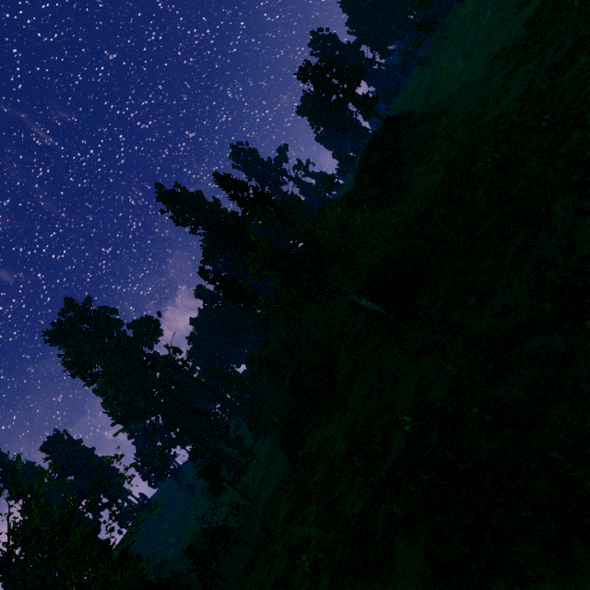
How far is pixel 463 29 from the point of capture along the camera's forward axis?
45094 mm

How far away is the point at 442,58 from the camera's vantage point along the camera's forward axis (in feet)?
169

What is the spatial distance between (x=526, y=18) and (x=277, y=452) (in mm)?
55093

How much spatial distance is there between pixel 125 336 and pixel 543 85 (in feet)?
276

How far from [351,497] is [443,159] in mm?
25103

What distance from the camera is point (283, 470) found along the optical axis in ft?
109

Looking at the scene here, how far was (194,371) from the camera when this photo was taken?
236ft

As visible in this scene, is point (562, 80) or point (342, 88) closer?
point (562, 80)

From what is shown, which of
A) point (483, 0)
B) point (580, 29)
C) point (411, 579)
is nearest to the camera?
point (411, 579)

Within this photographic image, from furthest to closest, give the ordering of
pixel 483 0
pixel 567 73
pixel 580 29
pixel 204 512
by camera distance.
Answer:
pixel 204 512 > pixel 483 0 > pixel 580 29 > pixel 567 73

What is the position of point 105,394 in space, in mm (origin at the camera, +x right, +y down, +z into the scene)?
(-48004, 25111, 74750)

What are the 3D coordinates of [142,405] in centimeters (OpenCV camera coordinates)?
(-4060, 2931, 7850)

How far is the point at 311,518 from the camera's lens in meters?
15.8

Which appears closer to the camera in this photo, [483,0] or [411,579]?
[411,579]

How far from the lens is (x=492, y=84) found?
23656mm

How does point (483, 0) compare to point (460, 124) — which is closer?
point (460, 124)

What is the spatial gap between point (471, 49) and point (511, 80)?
28.6 meters

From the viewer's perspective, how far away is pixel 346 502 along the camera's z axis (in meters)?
12.3

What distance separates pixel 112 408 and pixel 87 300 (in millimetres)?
29207

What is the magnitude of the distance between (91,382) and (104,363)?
15.3m

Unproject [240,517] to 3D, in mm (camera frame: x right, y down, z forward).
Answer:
(-10209, 41437, 54906)

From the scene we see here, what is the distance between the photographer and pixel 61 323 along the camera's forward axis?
250 feet

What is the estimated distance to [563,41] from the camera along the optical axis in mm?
17078
